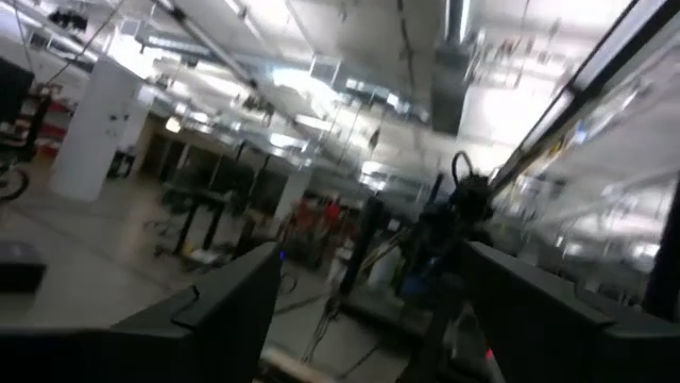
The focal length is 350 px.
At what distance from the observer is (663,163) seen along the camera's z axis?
11.507 ft

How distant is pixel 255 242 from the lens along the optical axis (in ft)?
16.394

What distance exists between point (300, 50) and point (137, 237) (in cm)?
336.8

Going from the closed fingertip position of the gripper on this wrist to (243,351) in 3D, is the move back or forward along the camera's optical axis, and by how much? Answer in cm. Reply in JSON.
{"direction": "back", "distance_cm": 3.2}

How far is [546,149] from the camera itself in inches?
112.73

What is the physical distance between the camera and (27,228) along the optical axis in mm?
3670

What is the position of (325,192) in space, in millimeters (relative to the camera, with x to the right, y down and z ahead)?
(-273, -46, 5487)

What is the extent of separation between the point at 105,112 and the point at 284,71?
10.574 feet

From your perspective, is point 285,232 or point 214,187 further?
point 285,232

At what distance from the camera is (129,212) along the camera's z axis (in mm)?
5639

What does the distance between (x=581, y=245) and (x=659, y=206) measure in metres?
1.113

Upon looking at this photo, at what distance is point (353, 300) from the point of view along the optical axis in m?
1.304

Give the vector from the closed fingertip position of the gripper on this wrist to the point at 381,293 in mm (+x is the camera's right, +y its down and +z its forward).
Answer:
(165, 419, 1427)

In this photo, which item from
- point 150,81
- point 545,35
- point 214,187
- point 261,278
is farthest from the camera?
point 150,81

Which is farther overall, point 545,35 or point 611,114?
point 611,114

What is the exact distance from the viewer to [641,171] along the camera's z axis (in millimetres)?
3842

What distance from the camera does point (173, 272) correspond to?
3.948 meters

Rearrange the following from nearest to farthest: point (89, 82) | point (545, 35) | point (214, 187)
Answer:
point (545, 35) → point (214, 187) → point (89, 82)

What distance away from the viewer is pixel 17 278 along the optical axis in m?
2.433

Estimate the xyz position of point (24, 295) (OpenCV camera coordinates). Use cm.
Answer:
(-229.0, 72.2, 245.3)

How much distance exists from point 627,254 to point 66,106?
345.43 inches

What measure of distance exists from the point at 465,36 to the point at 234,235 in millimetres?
4243

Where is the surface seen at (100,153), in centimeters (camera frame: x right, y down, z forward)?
(-371.3, -63.0, 521.5)

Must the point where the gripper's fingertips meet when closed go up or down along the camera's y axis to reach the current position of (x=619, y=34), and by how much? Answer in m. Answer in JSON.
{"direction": "up", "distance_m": 0.787}

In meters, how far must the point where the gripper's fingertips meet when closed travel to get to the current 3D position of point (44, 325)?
2.975

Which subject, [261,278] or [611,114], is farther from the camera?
[611,114]

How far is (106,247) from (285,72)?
2.875m
